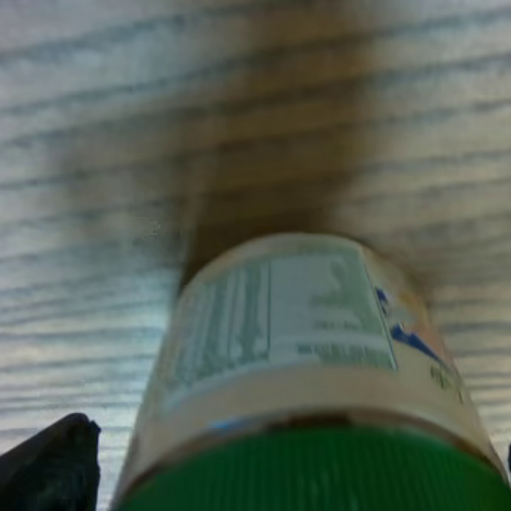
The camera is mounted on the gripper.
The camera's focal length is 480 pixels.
Aiming the tool tip at the can near x=308, y=394 without moving forward requires 0.1 cm left and 2.5 cm up.
Right now, the green lid near x=340, y=480 is 3.7 cm from the gripper tips.
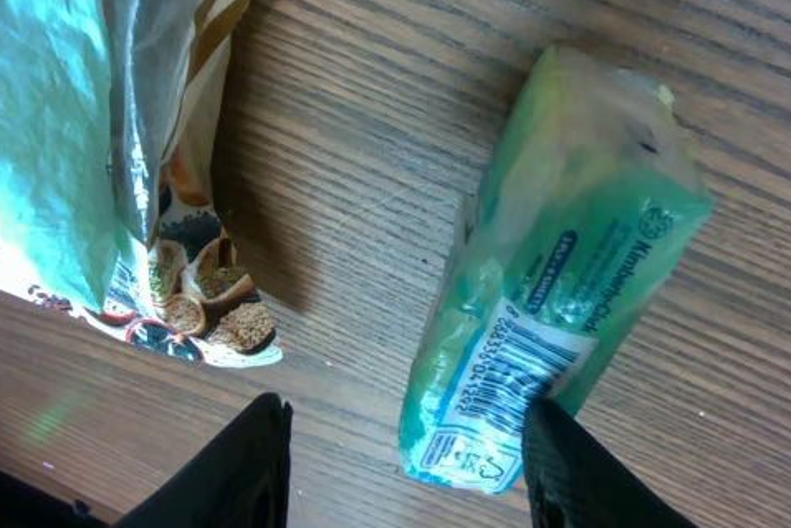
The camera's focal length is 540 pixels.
Aiming the tool tip at the small green translucent plastic packet near x=586, y=214 without moving forward requires 2.3 cm right and 4.2 cm up.
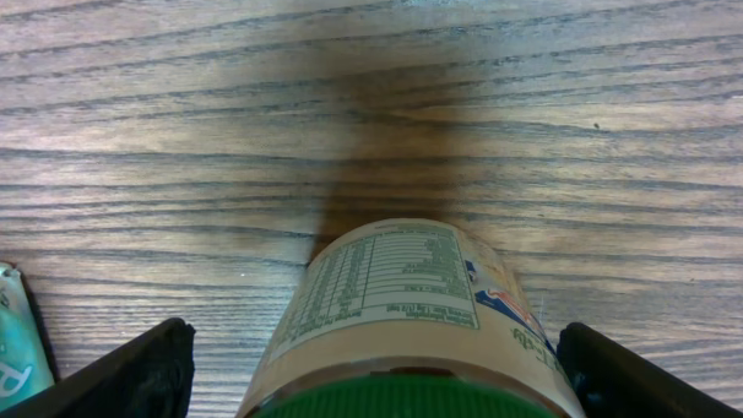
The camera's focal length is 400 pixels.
Aiming the tool tip at the can near x=410, y=311 without moving forward requires 0.4 cm right and 2.3 cm up.
